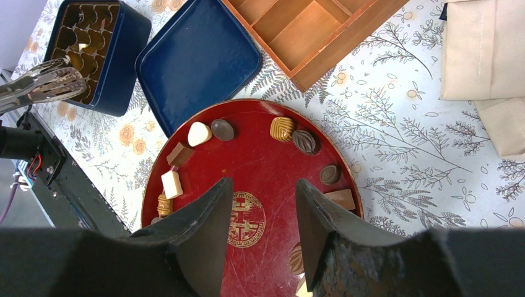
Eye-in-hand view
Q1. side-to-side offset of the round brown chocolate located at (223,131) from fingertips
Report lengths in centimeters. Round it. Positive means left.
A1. +5

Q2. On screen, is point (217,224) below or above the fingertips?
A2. below

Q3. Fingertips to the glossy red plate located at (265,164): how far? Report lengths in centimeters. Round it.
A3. 19

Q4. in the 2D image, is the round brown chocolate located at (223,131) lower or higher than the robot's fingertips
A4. higher

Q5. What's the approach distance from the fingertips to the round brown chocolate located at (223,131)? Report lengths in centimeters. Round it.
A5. 16

